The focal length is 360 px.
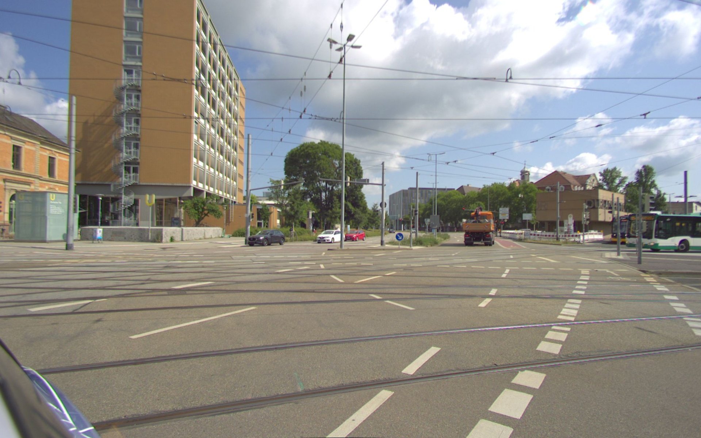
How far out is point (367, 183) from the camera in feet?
108

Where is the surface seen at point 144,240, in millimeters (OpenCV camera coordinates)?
(-18845, 2095, 34289)

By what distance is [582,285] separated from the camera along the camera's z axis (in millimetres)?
10937

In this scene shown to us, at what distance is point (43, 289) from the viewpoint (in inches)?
373

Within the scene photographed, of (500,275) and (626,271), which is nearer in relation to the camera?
(500,275)

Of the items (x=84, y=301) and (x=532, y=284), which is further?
(x=532, y=284)

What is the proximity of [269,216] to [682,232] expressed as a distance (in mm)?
47021

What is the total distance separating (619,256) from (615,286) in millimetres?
15783

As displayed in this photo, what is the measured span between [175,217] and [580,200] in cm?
6436

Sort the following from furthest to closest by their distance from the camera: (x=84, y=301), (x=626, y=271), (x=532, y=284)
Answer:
(x=626, y=271) > (x=532, y=284) > (x=84, y=301)

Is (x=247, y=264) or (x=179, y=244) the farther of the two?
(x=179, y=244)

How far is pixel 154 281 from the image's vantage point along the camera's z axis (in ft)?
36.2

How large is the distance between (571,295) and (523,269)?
252 inches

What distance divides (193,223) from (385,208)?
130 feet

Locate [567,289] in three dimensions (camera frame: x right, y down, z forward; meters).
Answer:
(6.23, 1.95, 10.19)

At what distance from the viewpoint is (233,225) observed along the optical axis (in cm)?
6094

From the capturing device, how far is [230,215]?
60824 mm

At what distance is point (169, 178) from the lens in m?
55.8

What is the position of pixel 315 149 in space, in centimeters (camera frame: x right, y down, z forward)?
(-625, -1382, 7614)

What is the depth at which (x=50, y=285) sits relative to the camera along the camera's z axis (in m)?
10.2

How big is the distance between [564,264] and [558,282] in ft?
24.8

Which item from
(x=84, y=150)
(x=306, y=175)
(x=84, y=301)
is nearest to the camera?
(x=84, y=301)

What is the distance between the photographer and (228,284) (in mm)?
10530
